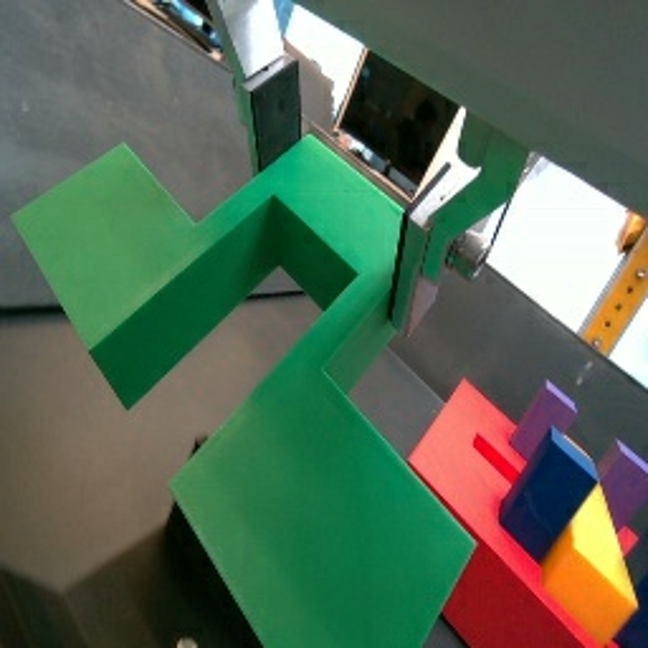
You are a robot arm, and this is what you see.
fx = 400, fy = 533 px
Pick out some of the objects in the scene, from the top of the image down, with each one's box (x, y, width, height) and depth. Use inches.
purple block: [511, 380, 66, 81]; 14.4 in
red block: [410, 382, 187, 266]; 9.4 in
blue block: [499, 428, 98, 134]; 9.8 in
purple block: [597, 440, 51, 89]; 13.5 in
yellow block: [542, 486, 96, 159]; 9.0 in
red block: [618, 526, 20, 31]; 15.0 in

